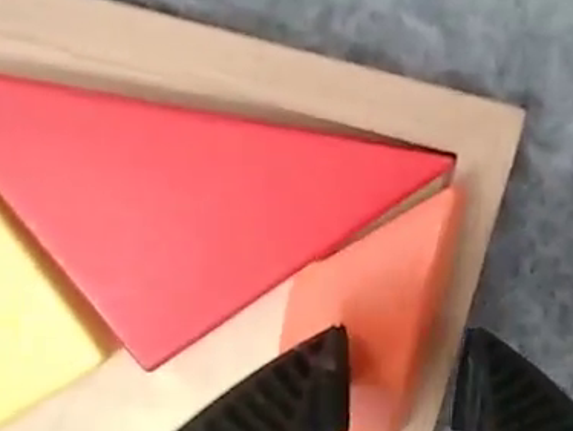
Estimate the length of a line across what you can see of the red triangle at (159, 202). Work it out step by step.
Physical span ≈ 4.7 cm
Edge pixels: (133, 355), (176, 109)
Apparent span = √((176 - 133)² + (355 - 109)²) = 250 px
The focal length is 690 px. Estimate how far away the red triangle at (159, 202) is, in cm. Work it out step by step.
Distance from the camera = focal length × physical span / apparent span = 690 × 4.7 / 250 = 13.0 cm
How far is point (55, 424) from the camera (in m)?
0.14
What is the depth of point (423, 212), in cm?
11.9
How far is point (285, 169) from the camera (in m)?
0.12
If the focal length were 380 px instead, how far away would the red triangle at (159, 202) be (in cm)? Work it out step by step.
Distance from the camera = focal length × physical span / apparent span = 380 × 4.7 / 250 = 7.1 cm
